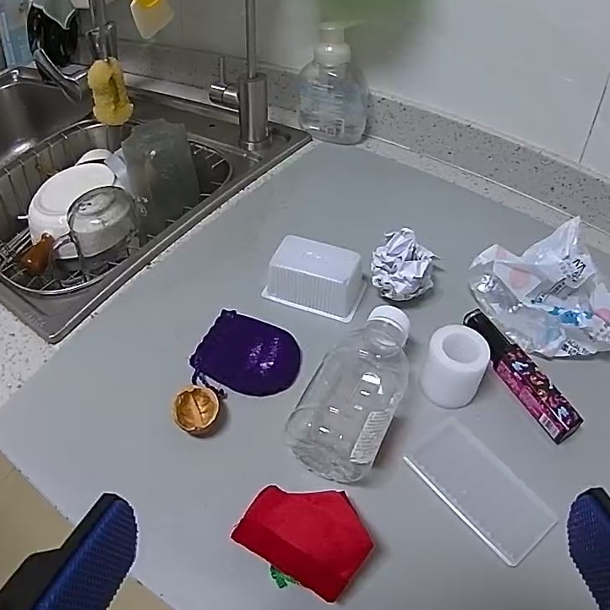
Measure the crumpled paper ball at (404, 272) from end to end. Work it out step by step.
Real size: about 5.5 cm
Edge pixels: (379, 245), (423, 292)
Apparent size = sqrt((423 - 379)^2 + (292 - 245)^2) = 64 px
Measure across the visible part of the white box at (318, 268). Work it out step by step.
Real size: about 5.9 cm
Edge pixels: (305, 312), (327, 243)
Apparent size = sqrt((327 - 305)^2 + (312 - 243)^2) = 72 px
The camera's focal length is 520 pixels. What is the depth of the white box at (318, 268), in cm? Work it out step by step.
Depth = focal length * real size / apparent size = 520 * 5.9 / 72 = 42.6 cm
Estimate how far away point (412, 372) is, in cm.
39.4
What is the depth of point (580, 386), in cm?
39.4
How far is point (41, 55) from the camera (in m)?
0.537
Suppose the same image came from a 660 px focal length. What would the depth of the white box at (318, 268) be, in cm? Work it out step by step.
Depth = focal length * real size / apparent size = 660 * 5.9 / 72 = 54.1 cm
